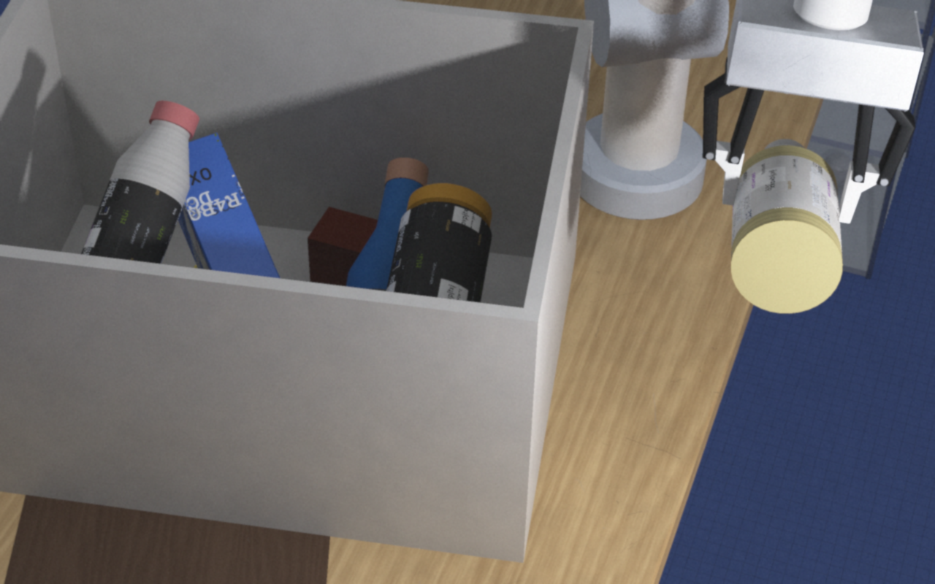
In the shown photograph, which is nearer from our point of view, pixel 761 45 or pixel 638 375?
pixel 761 45

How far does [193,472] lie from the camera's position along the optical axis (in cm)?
112.9

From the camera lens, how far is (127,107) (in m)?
1.310

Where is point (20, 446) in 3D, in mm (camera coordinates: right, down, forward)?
(-291, 101, 1139)

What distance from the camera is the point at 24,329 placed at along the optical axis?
106.1cm

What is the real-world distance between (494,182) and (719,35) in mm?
198

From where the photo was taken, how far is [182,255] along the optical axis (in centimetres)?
134.4

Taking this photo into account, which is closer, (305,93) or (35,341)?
(35,341)

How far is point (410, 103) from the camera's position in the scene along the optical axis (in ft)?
4.151

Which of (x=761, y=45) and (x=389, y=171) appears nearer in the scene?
(x=761, y=45)

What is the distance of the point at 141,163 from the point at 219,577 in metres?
0.270

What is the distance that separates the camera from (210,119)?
4.283 ft

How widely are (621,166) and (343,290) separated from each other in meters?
0.434

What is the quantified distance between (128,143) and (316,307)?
1.273 feet

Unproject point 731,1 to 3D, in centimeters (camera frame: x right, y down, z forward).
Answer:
(24.3, -26.8, 161.3)

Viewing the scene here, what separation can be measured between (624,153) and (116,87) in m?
0.393

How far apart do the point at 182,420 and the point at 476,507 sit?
19.3cm

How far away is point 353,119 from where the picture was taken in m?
1.284

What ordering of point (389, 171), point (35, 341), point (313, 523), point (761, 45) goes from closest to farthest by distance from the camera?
1. point (761, 45)
2. point (35, 341)
3. point (313, 523)
4. point (389, 171)

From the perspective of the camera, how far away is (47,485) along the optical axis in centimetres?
116.3

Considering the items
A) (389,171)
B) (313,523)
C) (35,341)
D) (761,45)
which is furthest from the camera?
(389,171)

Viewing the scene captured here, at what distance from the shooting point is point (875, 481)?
7.756ft

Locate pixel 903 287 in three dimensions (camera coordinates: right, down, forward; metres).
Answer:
(0.658, -0.006, 2.643)
